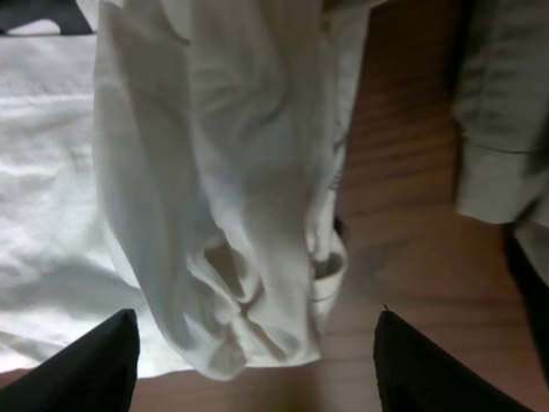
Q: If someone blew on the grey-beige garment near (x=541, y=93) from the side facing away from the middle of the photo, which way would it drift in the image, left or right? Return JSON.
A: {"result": "left"}
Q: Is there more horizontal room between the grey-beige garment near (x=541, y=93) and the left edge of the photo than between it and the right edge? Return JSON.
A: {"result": "yes"}
